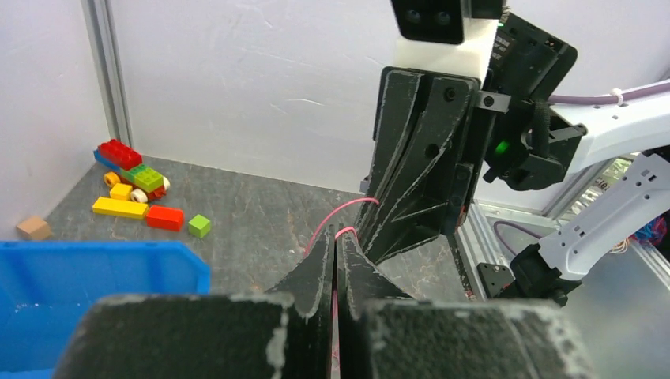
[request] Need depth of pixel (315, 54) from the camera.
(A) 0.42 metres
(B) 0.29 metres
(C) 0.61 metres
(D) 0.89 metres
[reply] (C) 0.61 metres
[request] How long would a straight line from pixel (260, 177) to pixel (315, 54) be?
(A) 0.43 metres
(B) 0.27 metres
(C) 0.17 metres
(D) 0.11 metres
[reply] (B) 0.27 metres
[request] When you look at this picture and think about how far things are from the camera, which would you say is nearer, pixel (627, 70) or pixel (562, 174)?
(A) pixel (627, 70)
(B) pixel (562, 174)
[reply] (B) pixel (562, 174)
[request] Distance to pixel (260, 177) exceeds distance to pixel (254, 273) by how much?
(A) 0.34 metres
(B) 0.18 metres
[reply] (B) 0.18 metres
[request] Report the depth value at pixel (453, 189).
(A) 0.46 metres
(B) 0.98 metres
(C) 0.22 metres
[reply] (C) 0.22 metres
